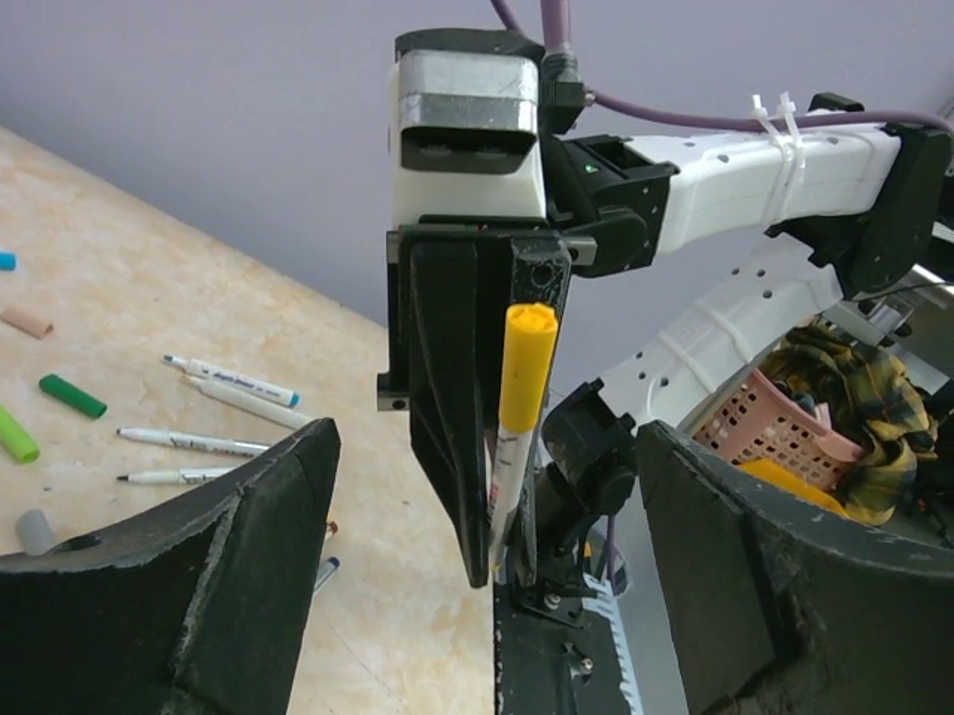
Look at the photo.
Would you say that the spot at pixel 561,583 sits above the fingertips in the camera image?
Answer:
no
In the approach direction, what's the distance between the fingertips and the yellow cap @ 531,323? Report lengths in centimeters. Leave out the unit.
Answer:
1.2
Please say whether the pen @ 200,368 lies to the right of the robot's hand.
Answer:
no
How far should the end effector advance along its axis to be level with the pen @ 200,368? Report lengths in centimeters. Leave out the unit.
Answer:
21.5
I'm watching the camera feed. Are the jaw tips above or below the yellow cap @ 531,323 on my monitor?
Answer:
below
